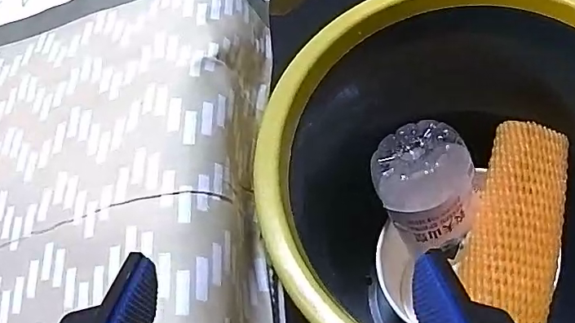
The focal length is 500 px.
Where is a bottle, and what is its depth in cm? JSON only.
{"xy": [421, 167], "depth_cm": 31.3}
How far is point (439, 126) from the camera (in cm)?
32.1
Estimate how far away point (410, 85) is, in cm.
31.6
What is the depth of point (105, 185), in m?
0.202
